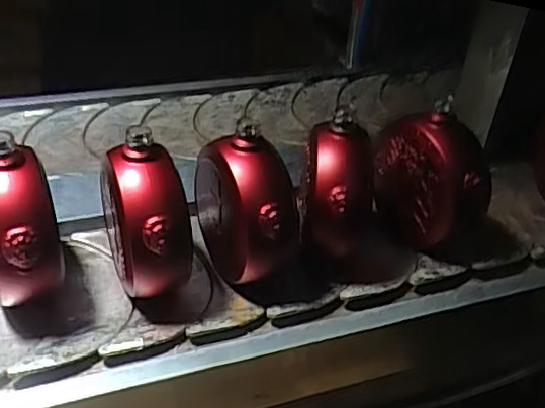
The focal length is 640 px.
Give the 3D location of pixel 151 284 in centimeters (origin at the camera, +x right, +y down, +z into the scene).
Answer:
(-10.7, 7.1, 56.1)

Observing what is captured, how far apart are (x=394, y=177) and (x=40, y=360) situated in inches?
15.48

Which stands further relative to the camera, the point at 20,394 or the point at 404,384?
the point at 404,384

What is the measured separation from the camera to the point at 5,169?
1.653 ft

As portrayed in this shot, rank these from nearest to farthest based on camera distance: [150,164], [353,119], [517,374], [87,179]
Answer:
[150,164] < [353,119] < [87,179] < [517,374]

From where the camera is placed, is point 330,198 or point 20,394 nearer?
point 20,394

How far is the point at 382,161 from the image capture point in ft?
2.28

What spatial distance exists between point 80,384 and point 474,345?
0.39 m

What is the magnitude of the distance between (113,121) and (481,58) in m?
0.49

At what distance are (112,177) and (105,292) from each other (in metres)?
0.12

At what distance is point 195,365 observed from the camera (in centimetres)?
52.2

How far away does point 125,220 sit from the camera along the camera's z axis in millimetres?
587

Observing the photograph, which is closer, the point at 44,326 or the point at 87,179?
the point at 44,326

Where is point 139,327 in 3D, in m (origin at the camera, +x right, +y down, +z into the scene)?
(-0.118, 0.110, 0.560)

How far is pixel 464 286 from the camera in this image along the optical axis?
64.6 centimetres

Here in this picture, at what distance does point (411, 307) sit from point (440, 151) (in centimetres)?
15.5

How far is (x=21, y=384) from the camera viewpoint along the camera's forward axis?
493 mm

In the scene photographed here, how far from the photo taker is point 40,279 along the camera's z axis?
0.52 metres

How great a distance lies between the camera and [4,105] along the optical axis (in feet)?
2.74

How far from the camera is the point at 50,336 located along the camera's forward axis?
54.0cm

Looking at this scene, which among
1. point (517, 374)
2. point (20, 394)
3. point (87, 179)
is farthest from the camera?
point (517, 374)

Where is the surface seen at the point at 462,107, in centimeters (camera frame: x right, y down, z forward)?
(25.9, -13.2, 88.1)

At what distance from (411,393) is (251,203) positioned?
27.3 cm
